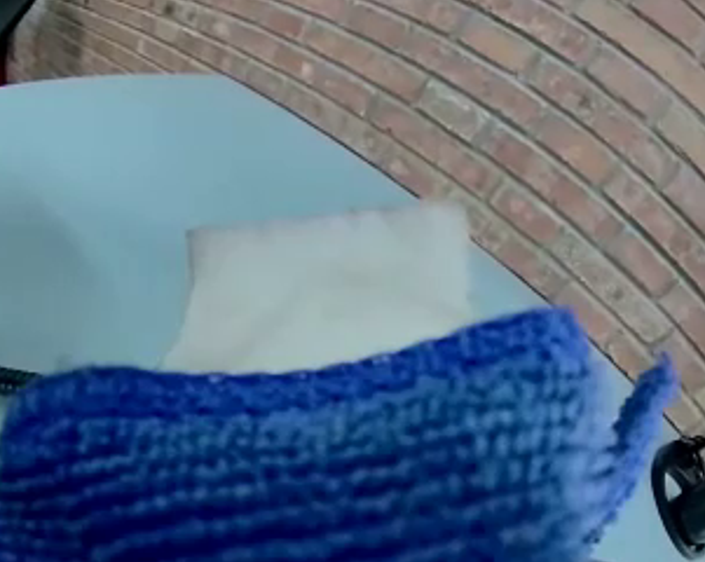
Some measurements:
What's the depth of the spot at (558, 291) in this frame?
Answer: 0.520 meters
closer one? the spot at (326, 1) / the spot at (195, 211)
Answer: the spot at (195, 211)
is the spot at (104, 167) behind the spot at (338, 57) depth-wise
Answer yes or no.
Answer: no
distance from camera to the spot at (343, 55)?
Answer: 0.564 meters
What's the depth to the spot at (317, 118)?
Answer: 0.630 meters
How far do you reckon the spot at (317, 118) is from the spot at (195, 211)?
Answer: 0.397 meters
